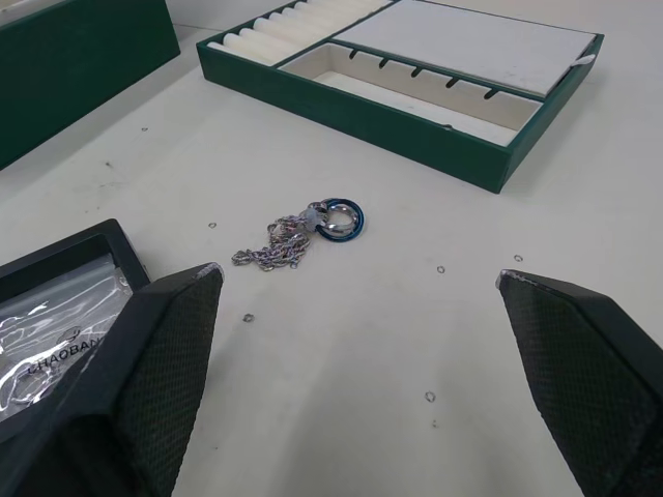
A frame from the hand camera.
The offset in depth of the spot at pixel (406, 177) relative to the spot at pixel (168, 452) is 13.1 centimeters.
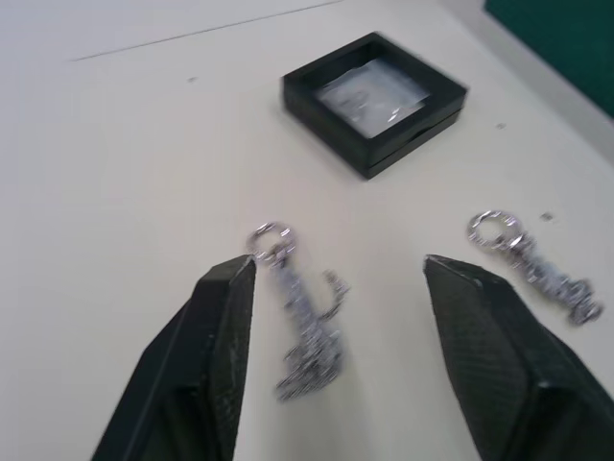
The offset in depth of the spot at pixel (332, 275) relative to the spot at pixel (470, 311) is 7.9 centimeters.
